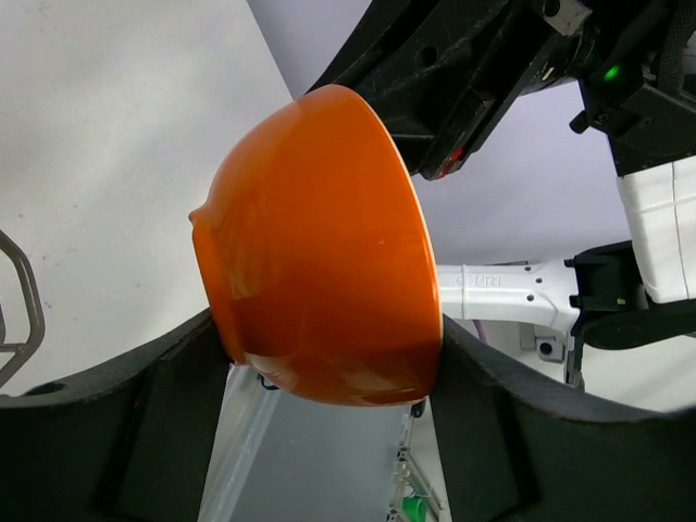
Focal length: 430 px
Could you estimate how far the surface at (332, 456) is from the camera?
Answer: Approx. 62.0 centimeters
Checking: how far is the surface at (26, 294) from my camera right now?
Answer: Approx. 28.6 centimeters
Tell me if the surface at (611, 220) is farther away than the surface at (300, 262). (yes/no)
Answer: Yes
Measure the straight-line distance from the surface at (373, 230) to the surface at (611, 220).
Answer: Approx. 73.5 centimeters
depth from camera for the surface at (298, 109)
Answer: Approx. 12.3 centimeters
